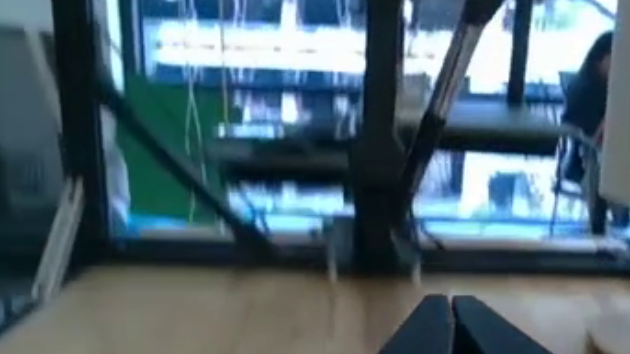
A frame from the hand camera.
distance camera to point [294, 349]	58cm
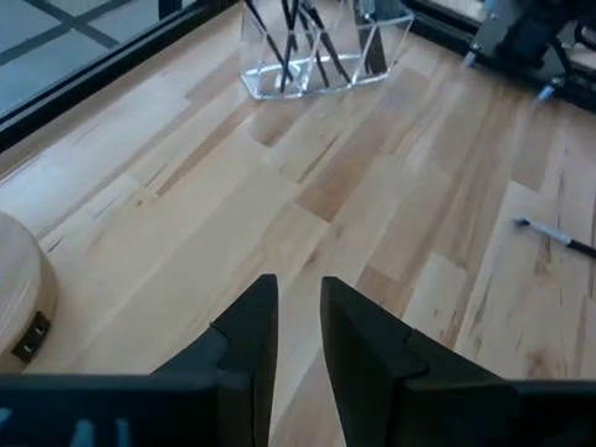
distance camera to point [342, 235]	36cm
